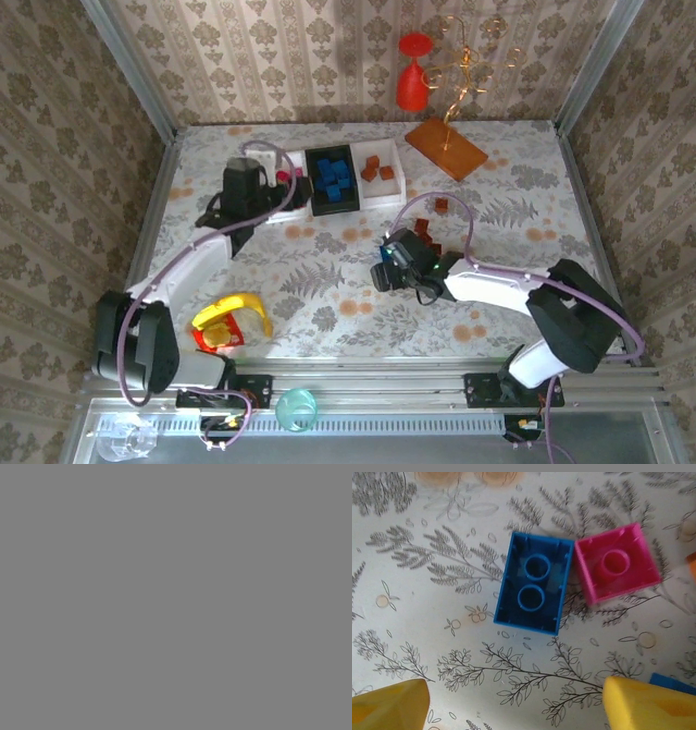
the pink brick at x=617, y=564 left or right of hand: Right
the pink brick at x=617, y=564 offset above or below gripper aim (wrist camera): Up 42 mm
